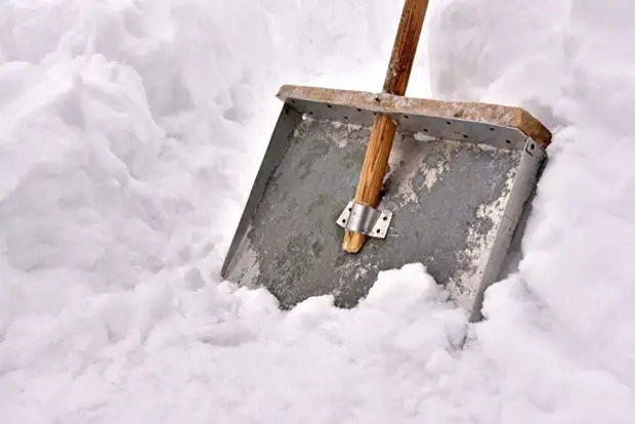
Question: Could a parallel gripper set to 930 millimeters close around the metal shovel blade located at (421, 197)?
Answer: yep

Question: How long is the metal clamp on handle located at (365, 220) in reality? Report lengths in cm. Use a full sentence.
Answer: The estimate for the length of the metal clamp on handle located at (365, 220) is 7.9 centimeters.

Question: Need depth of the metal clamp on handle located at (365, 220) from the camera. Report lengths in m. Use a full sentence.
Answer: Seen from the camera, the metal clamp on handle located at (365, 220) lies at a depth of 1.601 meters.

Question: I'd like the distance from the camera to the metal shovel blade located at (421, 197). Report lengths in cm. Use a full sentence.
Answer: The metal shovel blade located at (421, 197) appears at a camera distance of 158.7 centimeters.

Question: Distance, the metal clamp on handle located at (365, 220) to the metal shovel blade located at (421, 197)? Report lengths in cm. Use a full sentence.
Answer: The estimated distance from the metal shovel blade located at (421, 197) to the metal clamp on handle located at (365, 220) is 9.6 centimeters.

